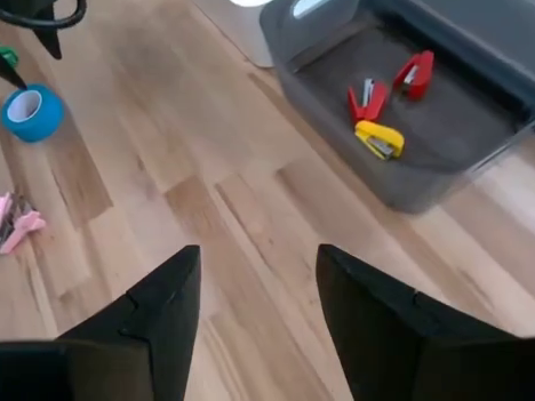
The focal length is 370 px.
Centering the tool tip on the grey bin located at (350,41) calls for a sideways translation of 10.8 cm to the right.
The scene depth at the grey bin located at (350,41) is 36.0 cm.
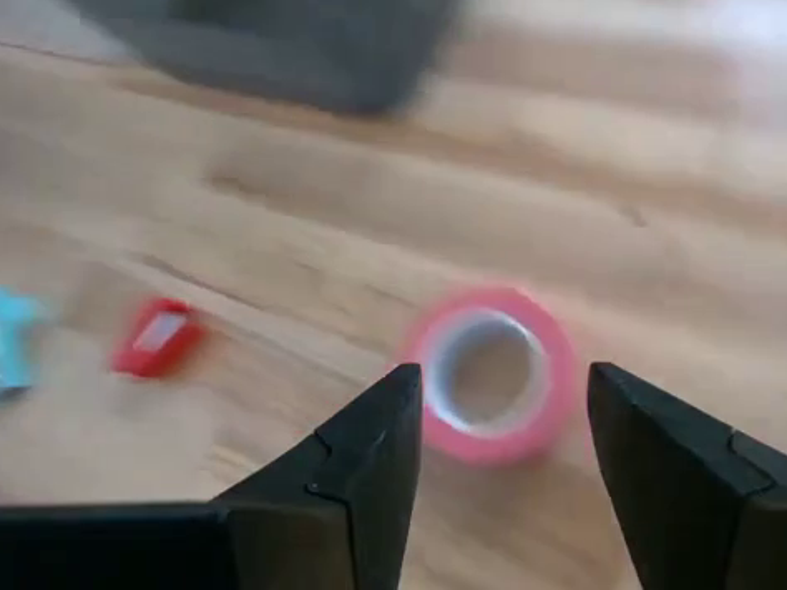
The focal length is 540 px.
Centering the tool tip on the pink tape roll located at (482,313) calls for a sideways translation of 0.3 cm to the left.
The scene depth at the pink tape roll located at (482,313) is 19.4 cm.
